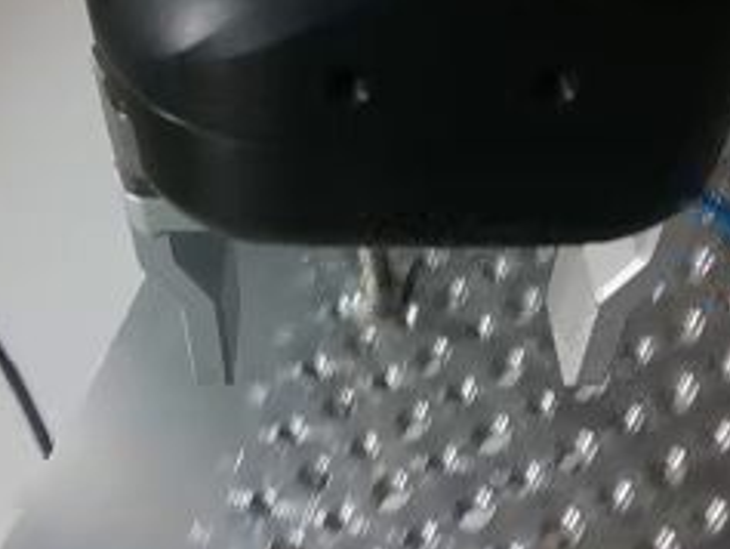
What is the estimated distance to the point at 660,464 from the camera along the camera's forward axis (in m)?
0.218

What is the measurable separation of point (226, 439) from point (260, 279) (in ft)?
0.173

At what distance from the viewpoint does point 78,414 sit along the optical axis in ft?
0.825

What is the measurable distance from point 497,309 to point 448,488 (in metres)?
0.054

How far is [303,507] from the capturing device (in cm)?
22.4

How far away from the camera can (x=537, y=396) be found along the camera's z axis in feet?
0.767

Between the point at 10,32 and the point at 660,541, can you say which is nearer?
the point at 660,541

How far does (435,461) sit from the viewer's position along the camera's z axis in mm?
228

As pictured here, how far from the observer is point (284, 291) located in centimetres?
26.7

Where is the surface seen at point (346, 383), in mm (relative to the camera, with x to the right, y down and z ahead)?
(-5, 29, 244)

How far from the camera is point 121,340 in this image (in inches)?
10.44

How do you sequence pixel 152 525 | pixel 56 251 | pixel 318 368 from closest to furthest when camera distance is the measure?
pixel 152 525 → pixel 318 368 → pixel 56 251

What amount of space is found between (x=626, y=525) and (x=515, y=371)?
0.048m

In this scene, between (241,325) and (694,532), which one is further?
(241,325)

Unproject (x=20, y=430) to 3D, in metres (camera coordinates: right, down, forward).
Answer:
(-0.113, 0.051, 0.300)

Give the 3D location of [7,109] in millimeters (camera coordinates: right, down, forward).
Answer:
(-148, -68, 387)

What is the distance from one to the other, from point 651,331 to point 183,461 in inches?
4.88

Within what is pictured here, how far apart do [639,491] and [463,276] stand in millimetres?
76

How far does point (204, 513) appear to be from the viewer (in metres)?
0.227

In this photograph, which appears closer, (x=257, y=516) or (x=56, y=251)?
(x=257, y=516)

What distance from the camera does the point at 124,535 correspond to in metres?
0.226

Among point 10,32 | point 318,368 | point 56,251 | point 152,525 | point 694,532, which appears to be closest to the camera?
point 694,532

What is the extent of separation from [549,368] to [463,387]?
22mm
